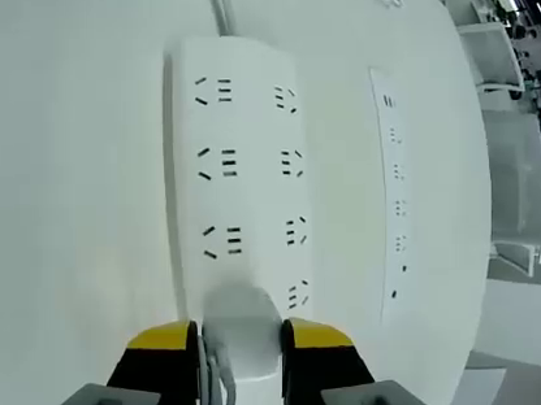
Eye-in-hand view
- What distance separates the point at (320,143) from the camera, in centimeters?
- 23.1 centimeters.
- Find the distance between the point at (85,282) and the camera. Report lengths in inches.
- Looks like 5.3 inches.
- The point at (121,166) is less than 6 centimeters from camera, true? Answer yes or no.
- no
